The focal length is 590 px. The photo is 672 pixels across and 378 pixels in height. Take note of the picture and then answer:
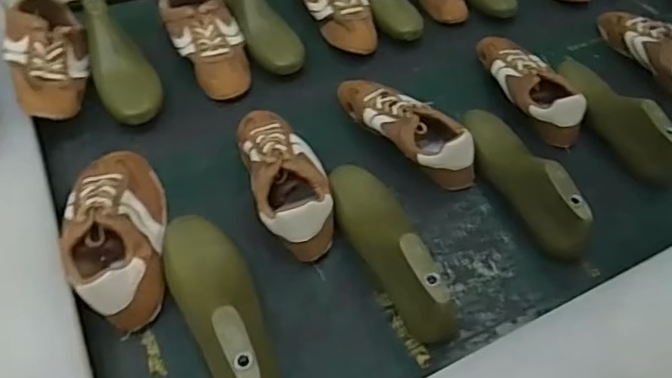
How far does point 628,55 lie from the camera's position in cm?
101.9

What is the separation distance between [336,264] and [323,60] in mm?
412

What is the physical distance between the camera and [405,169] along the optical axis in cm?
85.9

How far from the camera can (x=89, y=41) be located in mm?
964

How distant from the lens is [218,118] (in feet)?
3.005

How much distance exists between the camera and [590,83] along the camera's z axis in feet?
2.943

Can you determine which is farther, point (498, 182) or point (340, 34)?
point (340, 34)

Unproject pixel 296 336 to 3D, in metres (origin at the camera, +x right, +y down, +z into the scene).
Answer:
(-0.043, 0.169, 0.693)

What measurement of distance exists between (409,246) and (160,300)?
29.1 centimetres

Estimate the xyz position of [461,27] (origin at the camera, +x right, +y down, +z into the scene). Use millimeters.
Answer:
(242, -311, 1096)

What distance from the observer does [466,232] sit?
0.783 meters

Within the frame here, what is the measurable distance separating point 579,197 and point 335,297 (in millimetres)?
325

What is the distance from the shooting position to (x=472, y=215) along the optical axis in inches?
31.43

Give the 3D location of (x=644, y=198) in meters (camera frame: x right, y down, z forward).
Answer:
(0.475, 0.015, 0.853)

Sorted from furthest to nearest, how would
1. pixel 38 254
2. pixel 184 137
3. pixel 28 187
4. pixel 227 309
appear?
pixel 184 137 > pixel 28 187 > pixel 38 254 > pixel 227 309

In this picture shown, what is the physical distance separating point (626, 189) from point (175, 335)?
0.661 m

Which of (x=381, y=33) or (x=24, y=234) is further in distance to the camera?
(x=381, y=33)

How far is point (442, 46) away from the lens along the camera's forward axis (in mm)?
1052

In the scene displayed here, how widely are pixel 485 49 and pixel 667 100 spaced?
0.331 m

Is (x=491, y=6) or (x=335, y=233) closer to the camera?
(x=335, y=233)

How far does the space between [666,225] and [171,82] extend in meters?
0.810

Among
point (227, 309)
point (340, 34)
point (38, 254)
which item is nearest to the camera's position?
point (227, 309)

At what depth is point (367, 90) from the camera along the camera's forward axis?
2.933ft
